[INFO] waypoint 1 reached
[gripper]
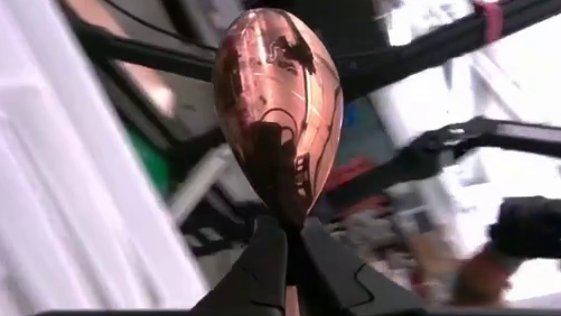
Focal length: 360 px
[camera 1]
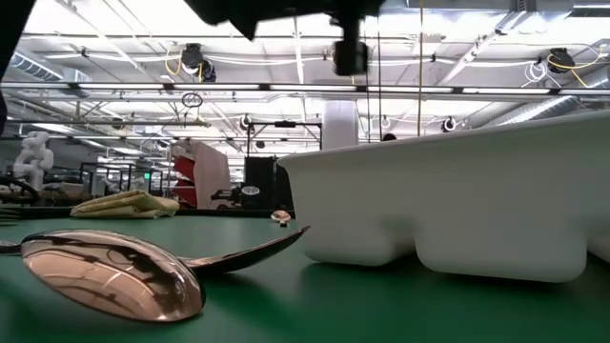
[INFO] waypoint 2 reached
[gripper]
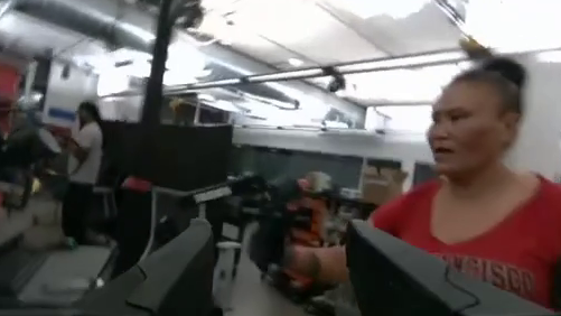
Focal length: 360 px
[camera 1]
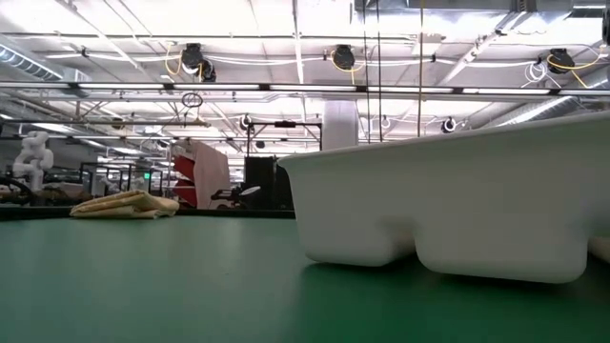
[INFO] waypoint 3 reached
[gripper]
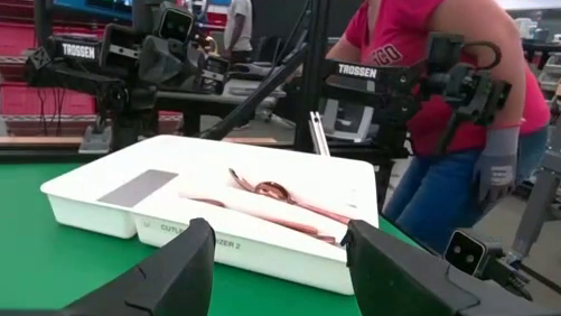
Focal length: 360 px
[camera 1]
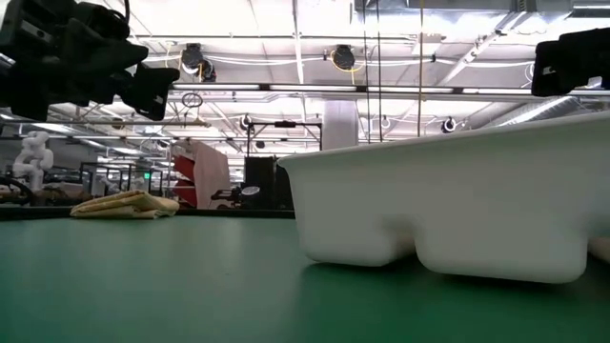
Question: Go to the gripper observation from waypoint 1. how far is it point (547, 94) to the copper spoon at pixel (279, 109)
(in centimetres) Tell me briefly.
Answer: Measured point to point, point (547, 94) and the copper spoon at pixel (279, 109) are 368.6cm apart.

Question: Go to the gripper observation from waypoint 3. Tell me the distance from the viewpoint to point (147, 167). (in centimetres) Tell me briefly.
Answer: Measured from the camera, point (147, 167) is 61.6cm away.

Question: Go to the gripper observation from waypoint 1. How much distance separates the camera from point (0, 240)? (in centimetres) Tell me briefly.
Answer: In camera coordinates, point (0, 240) has a depth of 22.3cm.

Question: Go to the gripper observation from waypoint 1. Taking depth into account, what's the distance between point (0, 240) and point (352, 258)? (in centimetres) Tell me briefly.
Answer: Point (0, 240) and point (352, 258) are 25.1cm apart.

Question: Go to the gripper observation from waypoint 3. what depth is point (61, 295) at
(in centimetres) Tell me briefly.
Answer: Point (61, 295) lies at roughly 31.5cm from the camera.

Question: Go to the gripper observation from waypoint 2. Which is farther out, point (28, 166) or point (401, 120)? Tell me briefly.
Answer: Looking at point (28, 166) and point (401, 120), the one further back is point (401, 120).

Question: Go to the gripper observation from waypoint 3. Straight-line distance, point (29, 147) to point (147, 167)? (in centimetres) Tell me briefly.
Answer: Between point (29, 147) and point (147, 167), the distance is 25.1cm.

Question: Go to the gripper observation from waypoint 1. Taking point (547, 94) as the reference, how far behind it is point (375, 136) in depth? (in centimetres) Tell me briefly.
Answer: Taking point (547, 94) as the reference, point (375, 136) is farther away by 102.5cm.

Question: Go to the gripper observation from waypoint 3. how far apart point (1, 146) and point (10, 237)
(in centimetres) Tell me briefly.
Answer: The distance from point (1, 146) to point (10, 237) is 34.6cm.

